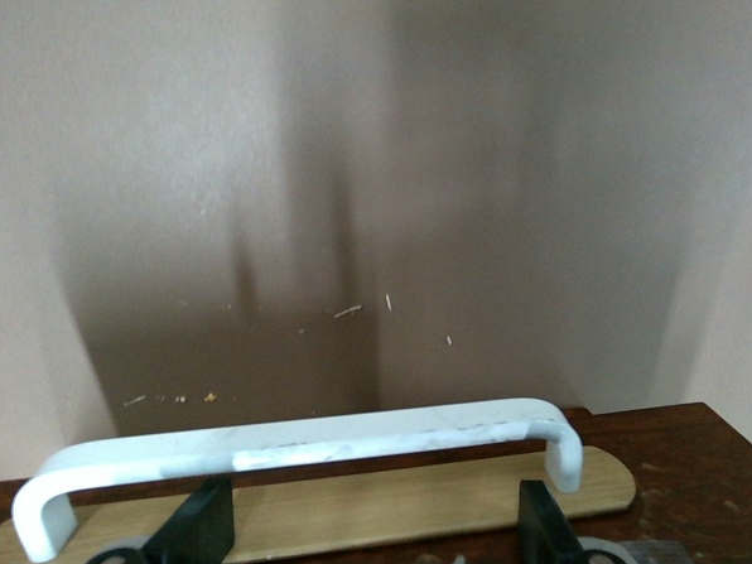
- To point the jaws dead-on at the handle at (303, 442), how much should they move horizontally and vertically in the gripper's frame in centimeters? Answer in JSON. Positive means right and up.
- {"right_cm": -2.1, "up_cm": 2.2}
